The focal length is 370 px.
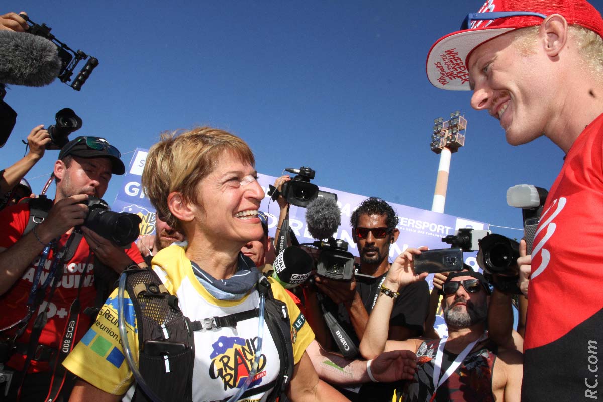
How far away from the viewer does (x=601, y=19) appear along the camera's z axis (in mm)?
1221

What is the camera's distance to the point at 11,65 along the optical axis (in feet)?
5.67

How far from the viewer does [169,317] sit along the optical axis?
133 cm

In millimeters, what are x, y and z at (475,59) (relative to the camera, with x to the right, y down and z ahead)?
(680, -554, 1436)

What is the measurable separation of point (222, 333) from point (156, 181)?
31.9 inches

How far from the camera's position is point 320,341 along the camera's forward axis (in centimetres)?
299

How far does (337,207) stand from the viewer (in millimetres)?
3506

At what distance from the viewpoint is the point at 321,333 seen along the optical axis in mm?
3016

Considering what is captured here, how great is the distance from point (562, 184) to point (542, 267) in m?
0.25

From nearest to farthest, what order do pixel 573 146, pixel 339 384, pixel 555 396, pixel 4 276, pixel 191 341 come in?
pixel 555 396 → pixel 573 146 → pixel 191 341 → pixel 4 276 → pixel 339 384

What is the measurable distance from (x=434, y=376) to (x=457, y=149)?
43089 millimetres

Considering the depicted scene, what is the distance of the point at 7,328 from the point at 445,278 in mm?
3302

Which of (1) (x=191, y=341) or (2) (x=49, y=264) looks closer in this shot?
(1) (x=191, y=341)

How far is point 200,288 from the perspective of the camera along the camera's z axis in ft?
4.99

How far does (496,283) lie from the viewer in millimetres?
2439

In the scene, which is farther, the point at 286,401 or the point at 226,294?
the point at 286,401

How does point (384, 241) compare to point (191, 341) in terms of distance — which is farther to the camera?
point (384, 241)

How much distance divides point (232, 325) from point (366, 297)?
6.86ft

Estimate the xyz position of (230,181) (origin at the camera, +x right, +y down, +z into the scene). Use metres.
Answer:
(-0.33, -0.09, 1.72)

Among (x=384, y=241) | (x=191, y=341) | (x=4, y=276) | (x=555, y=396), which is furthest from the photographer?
(x=384, y=241)

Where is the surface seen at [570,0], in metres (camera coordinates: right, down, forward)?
(0.89, -0.66, 1.21)

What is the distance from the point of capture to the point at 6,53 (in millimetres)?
1701

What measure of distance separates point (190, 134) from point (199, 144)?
115 millimetres
